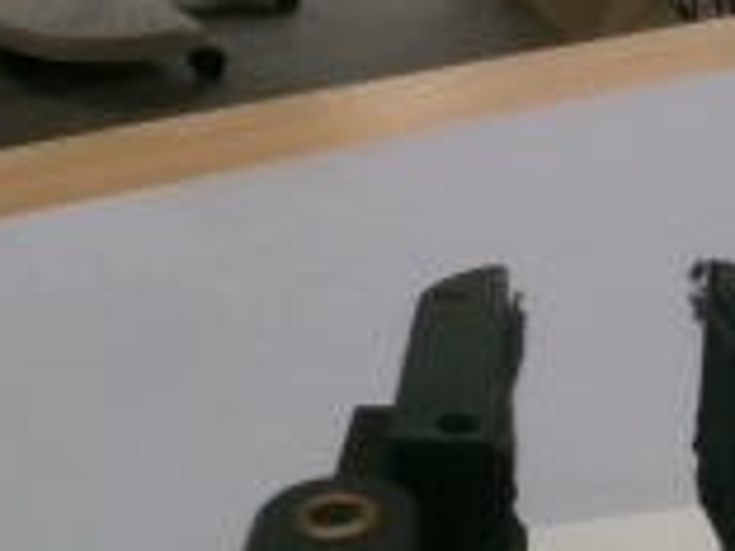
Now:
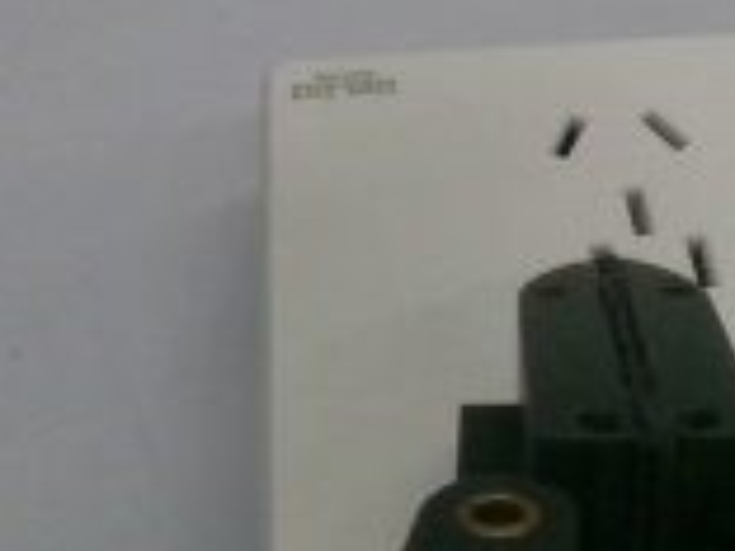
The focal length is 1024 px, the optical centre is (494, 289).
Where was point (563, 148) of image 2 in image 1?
out of view
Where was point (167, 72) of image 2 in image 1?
out of view
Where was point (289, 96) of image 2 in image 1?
out of view
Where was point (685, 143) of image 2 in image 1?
out of view
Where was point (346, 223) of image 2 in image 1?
out of view
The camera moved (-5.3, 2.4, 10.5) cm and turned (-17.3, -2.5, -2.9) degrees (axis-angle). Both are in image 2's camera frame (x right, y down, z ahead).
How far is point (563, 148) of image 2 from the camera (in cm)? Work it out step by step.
Same point in image 1: out of view, so can't triangulate
Depth: about 14.3 cm
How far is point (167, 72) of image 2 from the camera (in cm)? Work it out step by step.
Same point in image 1: out of view, so can't triangulate
Depth: about 18.0 cm
